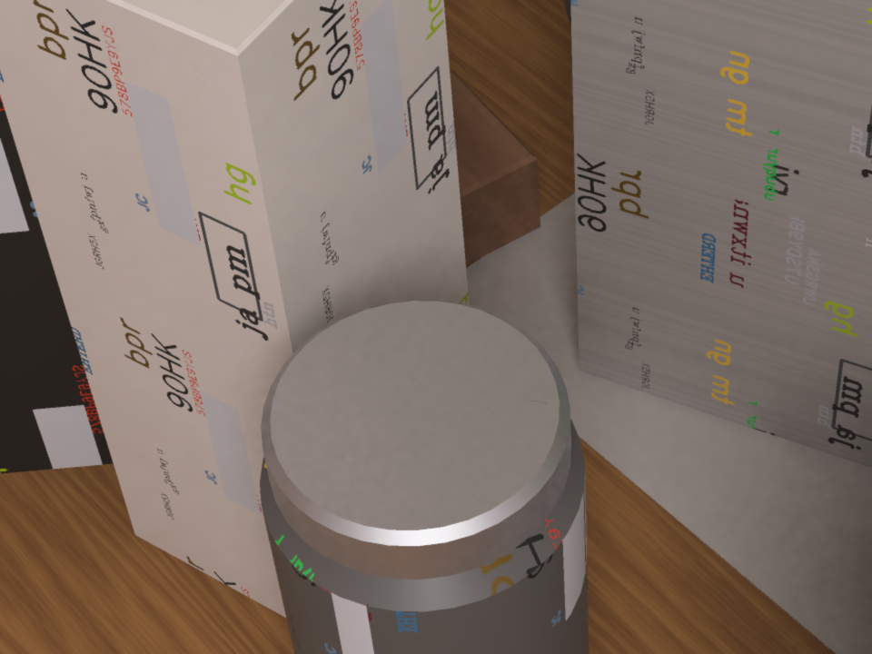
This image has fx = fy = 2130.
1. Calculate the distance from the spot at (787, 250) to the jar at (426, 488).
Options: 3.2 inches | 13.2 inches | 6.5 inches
6.5 inches
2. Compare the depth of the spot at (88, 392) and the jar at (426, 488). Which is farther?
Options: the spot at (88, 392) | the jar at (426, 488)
the spot at (88, 392)
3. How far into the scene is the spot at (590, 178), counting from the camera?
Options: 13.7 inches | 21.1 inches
21.1 inches
